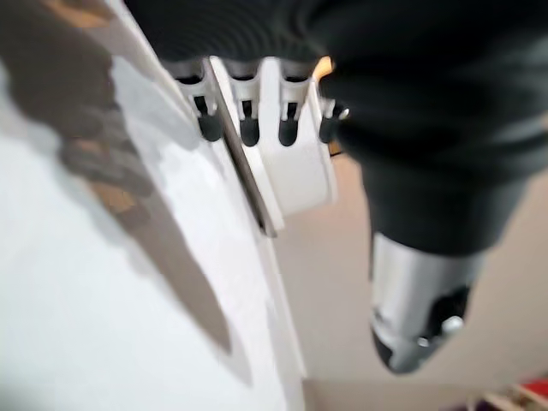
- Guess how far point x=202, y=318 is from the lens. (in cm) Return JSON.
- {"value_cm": 12.4}
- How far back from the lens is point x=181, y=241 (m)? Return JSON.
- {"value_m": 0.125}
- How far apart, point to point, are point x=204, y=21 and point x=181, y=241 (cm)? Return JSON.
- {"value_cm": 8.8}
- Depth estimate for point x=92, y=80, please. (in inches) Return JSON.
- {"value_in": 3.6}
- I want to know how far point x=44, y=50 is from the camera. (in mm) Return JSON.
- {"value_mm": 73}
